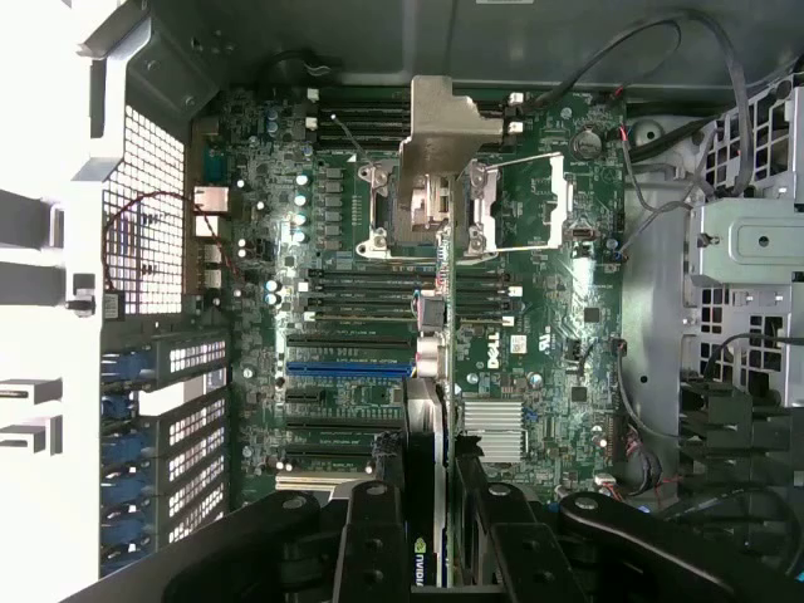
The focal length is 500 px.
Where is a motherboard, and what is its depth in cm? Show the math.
Location: (333, 294)
Edges: (215, 297), (619, 297)
Span in the image = 619 − 215 = 404 px
Real span ≈ 29.5 cm
Distance = focal length × real span ÷ span in the image = 500 × 29.5 ÷ 404 = 36.5 cm
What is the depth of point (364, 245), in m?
0.360
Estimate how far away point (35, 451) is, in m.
0.362
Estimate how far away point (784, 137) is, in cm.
29.3
